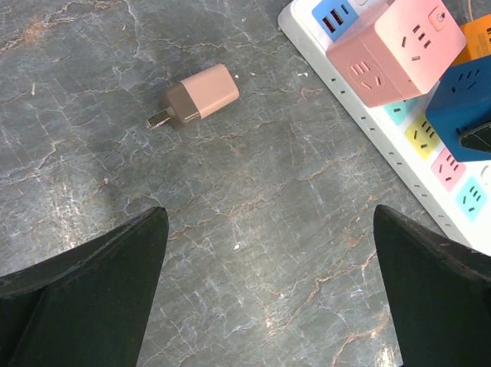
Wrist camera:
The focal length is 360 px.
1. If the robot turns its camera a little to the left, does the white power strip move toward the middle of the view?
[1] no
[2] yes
[1]
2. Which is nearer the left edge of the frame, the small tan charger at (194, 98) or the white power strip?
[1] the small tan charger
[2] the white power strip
[1]
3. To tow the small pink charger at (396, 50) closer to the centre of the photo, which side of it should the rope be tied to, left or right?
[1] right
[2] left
[2]
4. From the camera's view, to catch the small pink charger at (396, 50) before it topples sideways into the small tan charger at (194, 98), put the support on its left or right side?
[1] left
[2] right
[1]
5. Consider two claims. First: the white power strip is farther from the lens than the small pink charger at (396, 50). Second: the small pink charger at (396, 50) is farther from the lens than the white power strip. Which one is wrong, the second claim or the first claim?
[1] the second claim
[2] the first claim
[1]
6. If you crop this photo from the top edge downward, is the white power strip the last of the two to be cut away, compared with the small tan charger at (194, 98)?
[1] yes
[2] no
[1]
